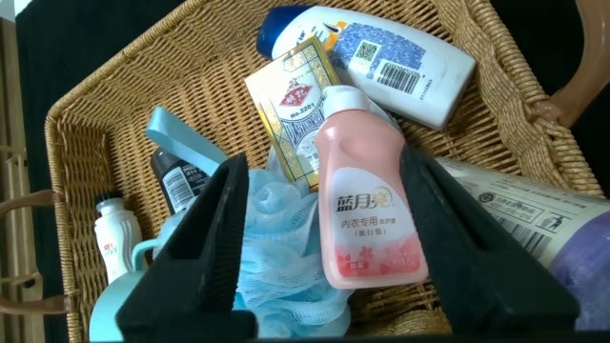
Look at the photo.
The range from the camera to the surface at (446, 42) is 21.1 cm.
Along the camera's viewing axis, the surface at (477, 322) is 7.5 cm out.
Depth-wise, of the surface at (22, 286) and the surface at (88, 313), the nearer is the surface at (88, 313).
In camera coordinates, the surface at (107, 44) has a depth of 41.2 cm.
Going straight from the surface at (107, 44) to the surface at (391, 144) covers 42.8 cm.
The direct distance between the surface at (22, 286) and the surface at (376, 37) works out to 54.0 cm.
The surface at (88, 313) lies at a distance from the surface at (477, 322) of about 34.3 cm.
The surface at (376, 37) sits 22.3 cm from the camera.
